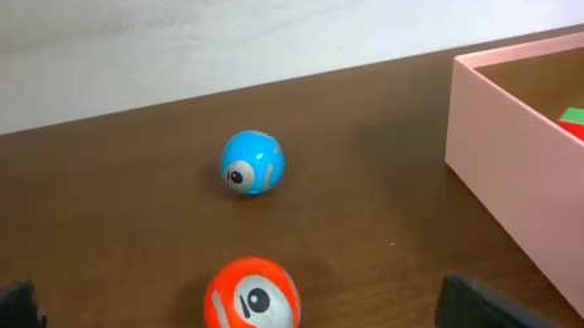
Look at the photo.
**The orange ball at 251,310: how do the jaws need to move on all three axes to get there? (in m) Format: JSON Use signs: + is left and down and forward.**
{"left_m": -0.005, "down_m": 0.103, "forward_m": 0.093}

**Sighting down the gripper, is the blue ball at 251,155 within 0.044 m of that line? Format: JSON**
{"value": false}

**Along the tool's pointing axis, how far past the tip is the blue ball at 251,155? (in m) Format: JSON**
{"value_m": 0.256}

